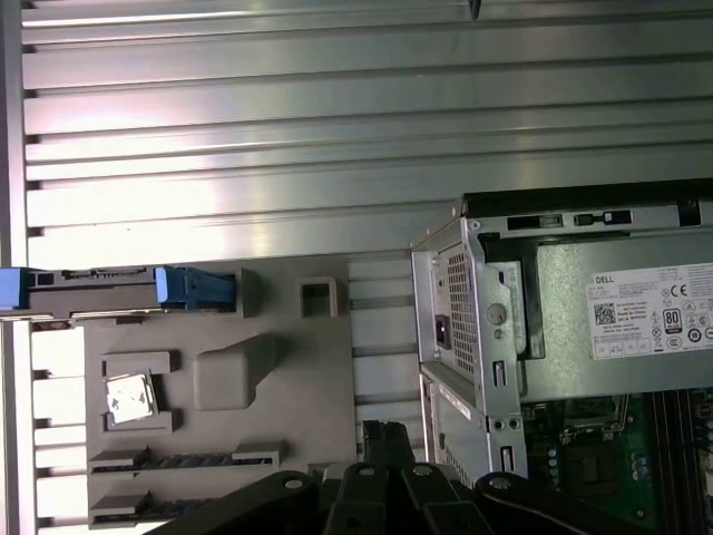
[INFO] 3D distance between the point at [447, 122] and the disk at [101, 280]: 296mm
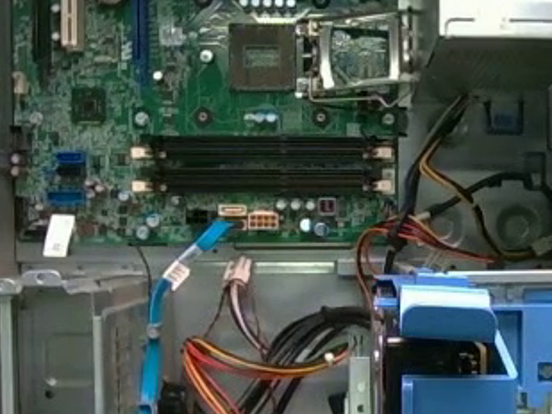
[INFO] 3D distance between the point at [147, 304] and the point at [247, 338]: 65mm
